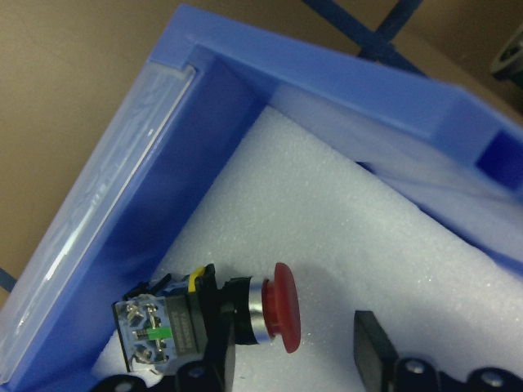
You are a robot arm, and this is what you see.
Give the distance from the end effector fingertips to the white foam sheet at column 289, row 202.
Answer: 61 millimetres
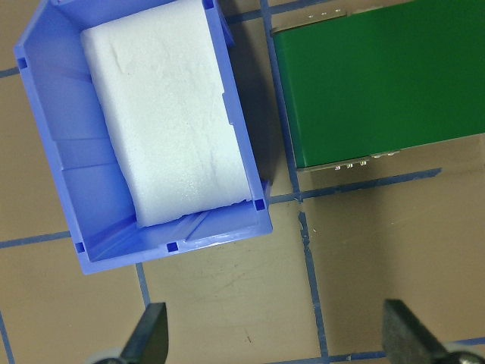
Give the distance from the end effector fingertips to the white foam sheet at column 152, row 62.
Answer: 362 millimetres
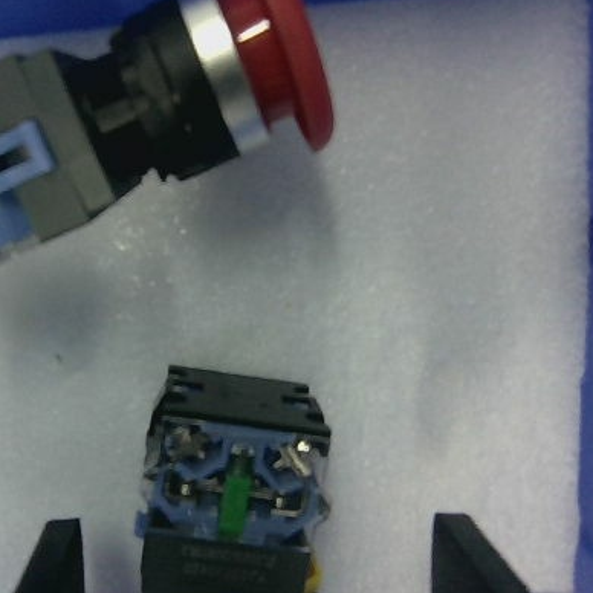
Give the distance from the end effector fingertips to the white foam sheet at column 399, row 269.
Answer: 71 millimetres
